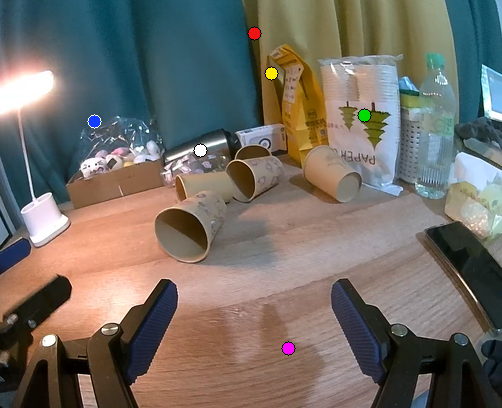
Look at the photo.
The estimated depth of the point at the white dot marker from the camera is 51.2 centimetres.
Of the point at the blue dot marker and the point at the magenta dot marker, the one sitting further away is the point at the blue dot marker.
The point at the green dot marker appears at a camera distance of 33.4 centimetres.
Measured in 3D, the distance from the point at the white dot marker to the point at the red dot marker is 32.5 centimetres.
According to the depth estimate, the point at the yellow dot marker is 50.4 centimetres from the camera.
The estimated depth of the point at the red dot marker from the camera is 47.4 centimetres.
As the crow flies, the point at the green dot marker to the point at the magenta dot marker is 34.7 centimetres.
